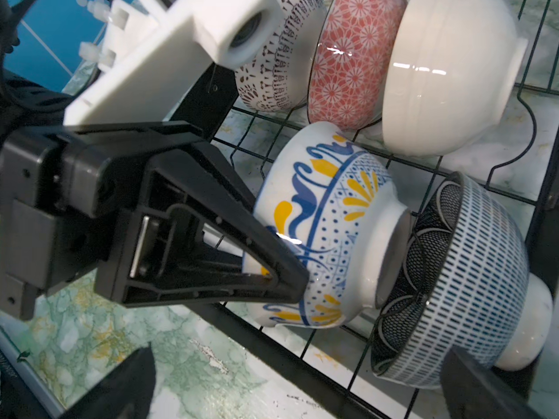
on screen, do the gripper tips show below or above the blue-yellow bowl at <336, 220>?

Below.

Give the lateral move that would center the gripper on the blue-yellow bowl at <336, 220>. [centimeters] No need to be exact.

2 cm to the right.

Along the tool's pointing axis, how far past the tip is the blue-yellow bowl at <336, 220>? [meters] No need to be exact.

0.06 m.

